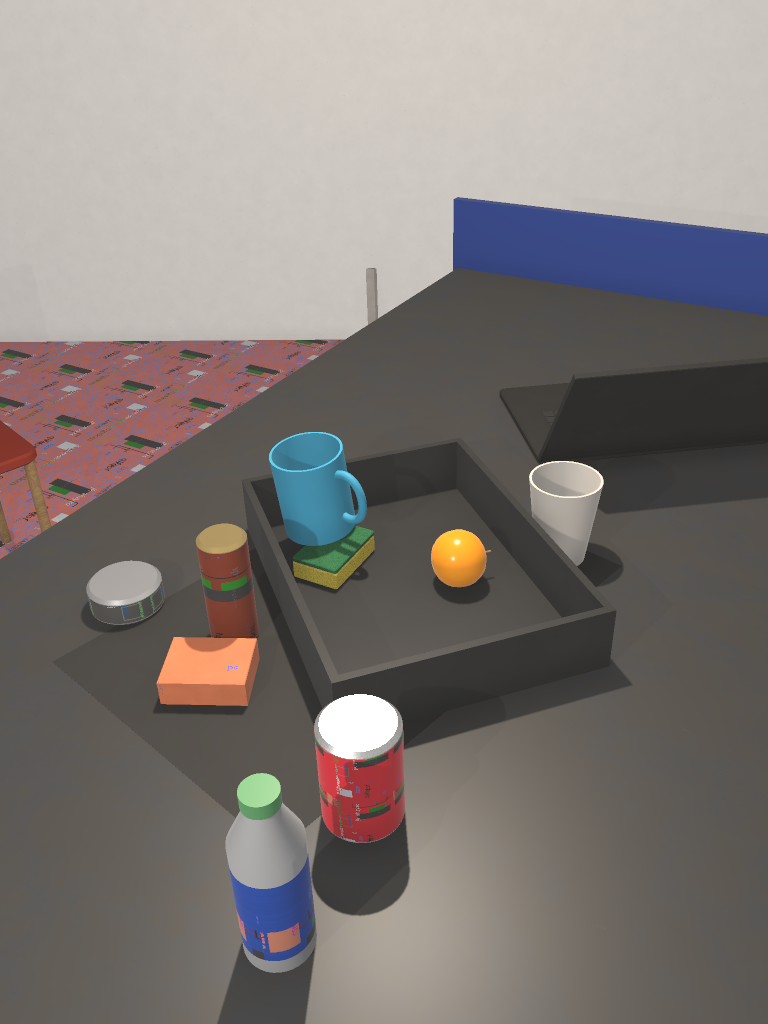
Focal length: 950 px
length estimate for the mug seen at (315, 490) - 5 in.
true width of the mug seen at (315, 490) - 4 in.
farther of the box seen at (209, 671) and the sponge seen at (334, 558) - The sponge.
